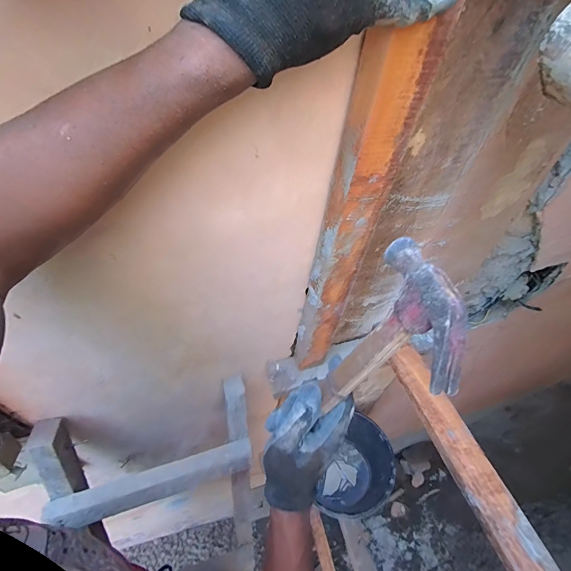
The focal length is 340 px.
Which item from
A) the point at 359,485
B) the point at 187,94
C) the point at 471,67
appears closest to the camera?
the point at 187,94

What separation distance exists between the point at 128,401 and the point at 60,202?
48.3 cm

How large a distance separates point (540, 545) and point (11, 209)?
0.674 metres

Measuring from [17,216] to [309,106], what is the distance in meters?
0.242

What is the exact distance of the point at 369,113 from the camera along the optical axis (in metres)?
0.277

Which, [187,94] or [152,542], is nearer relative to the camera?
[187,94]

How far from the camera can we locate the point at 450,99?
14.26 inches

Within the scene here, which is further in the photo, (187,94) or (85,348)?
(85,348)

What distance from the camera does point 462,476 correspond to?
0.504 meters

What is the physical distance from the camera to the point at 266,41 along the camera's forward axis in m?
0.192

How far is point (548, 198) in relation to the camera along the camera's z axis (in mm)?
575

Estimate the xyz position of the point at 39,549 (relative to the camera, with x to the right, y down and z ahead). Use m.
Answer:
(-0.195, 0.209, 0.266)

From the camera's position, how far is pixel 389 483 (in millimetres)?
934

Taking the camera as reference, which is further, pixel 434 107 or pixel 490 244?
pixel 490 244

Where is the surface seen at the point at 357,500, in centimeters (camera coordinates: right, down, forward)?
(22.6, 67.2, 104.8)

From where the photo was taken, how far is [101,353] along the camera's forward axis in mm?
479

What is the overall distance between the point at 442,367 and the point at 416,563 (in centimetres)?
268.0

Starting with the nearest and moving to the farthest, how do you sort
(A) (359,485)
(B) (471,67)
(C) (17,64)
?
(C) (17,64)
(B) (471,67)
(A) (359,485)

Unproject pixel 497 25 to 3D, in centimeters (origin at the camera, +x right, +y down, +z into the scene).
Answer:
(20.1, -24.7, 31.9)

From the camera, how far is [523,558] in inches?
17.07

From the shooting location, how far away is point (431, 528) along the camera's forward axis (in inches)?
88.83

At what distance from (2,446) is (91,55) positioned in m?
0.587

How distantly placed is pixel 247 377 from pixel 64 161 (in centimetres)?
55.0
